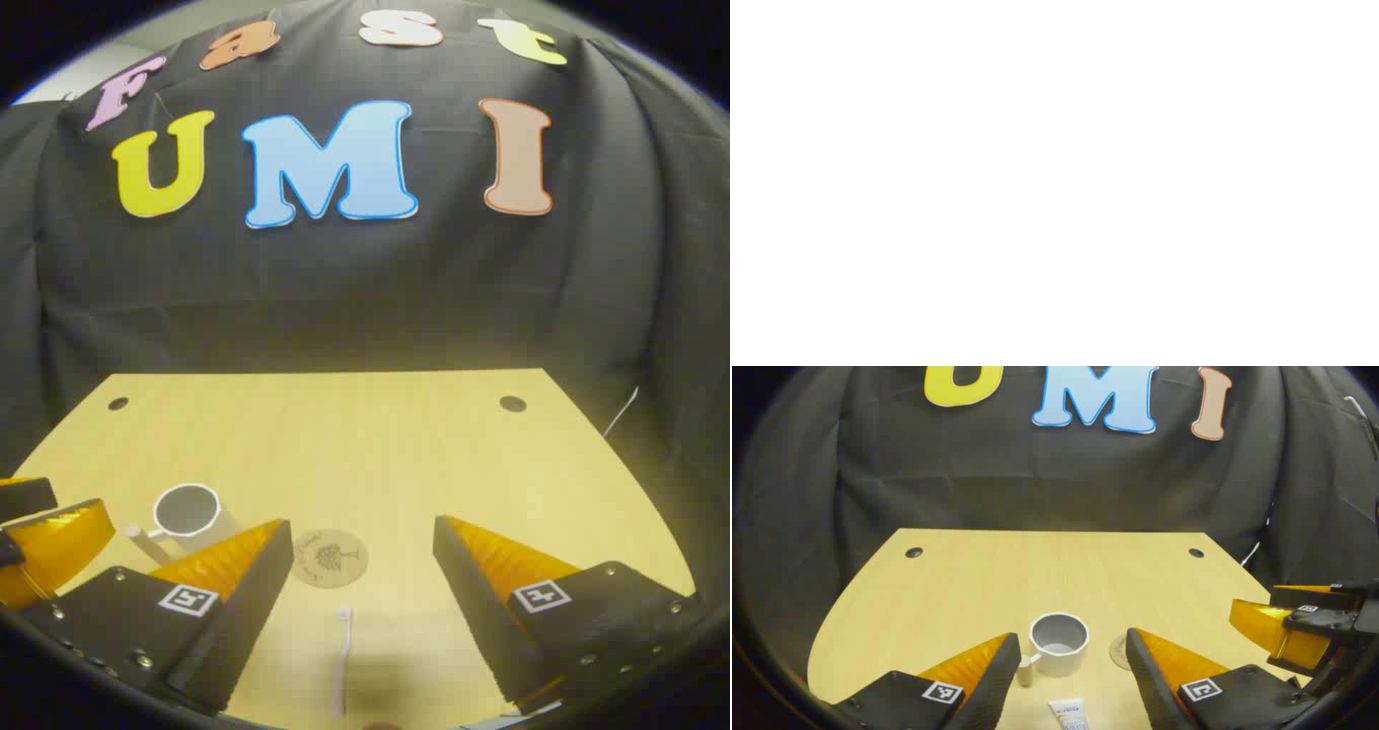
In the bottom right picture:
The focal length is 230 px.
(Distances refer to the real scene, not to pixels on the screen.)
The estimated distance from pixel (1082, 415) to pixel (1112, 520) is 42.4 cm.
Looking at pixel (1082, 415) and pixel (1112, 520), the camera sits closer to pixel (1082, 415).
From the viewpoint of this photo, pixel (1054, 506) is 77.7 cm away.
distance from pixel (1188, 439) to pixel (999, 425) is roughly 60.1 cm
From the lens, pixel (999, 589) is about 48.9 cm away.
